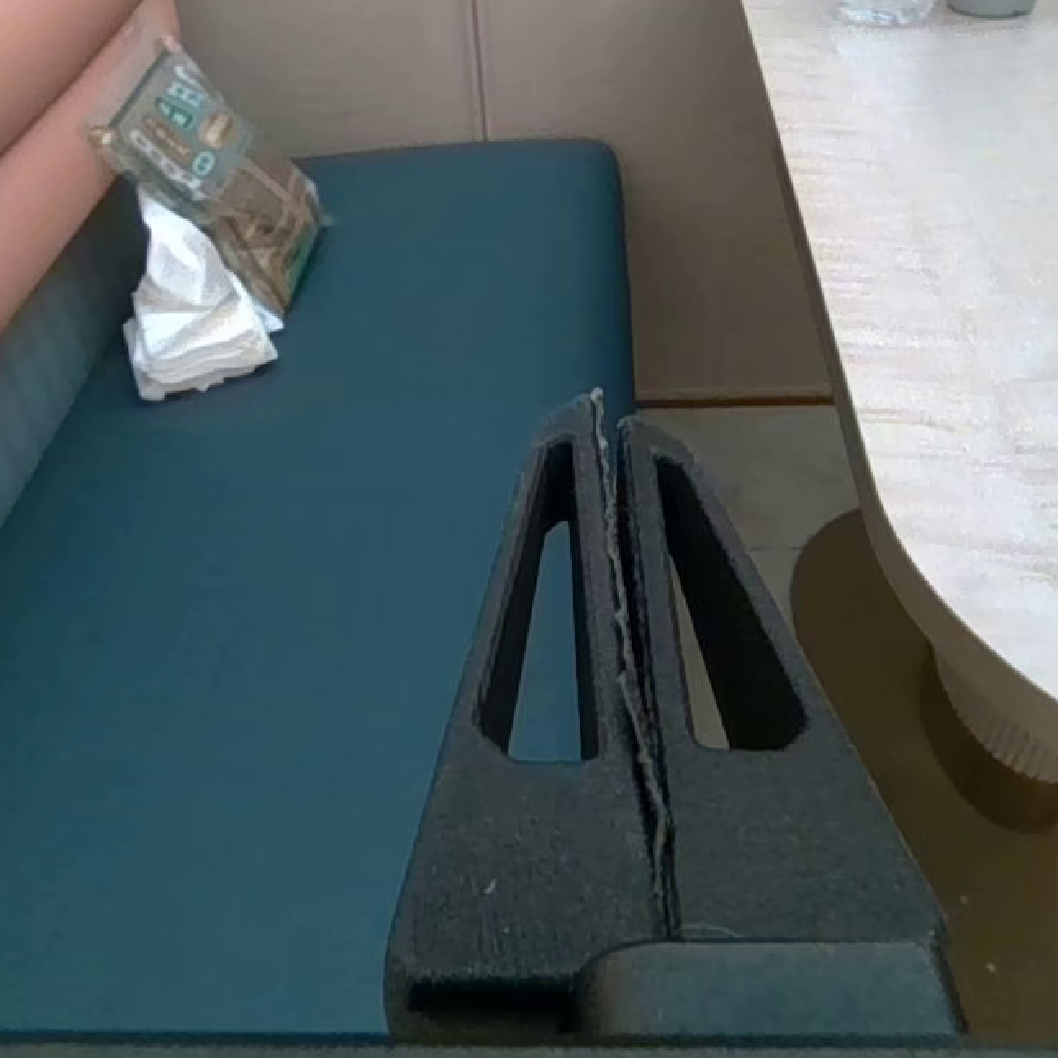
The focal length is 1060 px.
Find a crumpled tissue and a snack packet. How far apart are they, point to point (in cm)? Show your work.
Crumpled tissue: pixel (194, 311), depth ≈ 105.1 cm
Snack packet: pixel (212, 164), depth ≈ 109.7 cm
Gap across the image ≈ 16.1 cm
Depth gap = 109.7 - 105.1 = 4.6 cm
Straight-line distance = √(gap across the image² + depth gap²) = √(16.1² + 4.6²) = 16.7 cm
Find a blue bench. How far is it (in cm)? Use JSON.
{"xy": [190, 618], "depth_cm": 81.2}
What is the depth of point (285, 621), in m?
0.800
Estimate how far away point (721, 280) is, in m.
1.642
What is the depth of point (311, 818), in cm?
66.7
